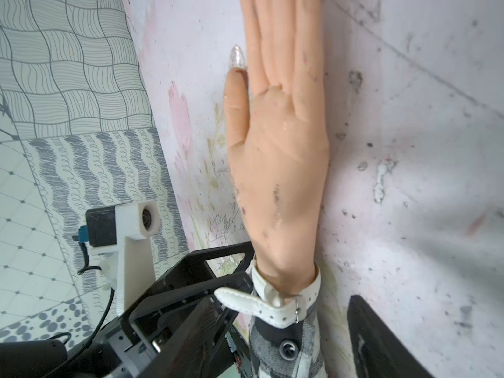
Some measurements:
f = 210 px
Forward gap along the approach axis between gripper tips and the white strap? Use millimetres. 29 millimeters
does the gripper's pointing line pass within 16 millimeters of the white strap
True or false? false
